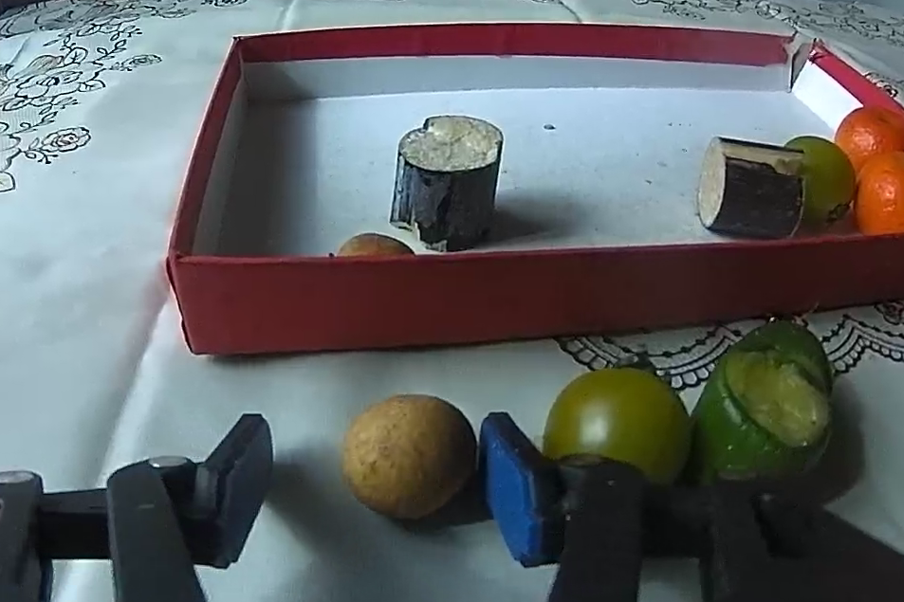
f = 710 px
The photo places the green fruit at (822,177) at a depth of 232 mm.
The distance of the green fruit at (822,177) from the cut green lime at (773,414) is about 146 mm.
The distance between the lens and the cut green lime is 133 mm.
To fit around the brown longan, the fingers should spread 29 mm.
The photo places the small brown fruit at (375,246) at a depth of 193 mm.
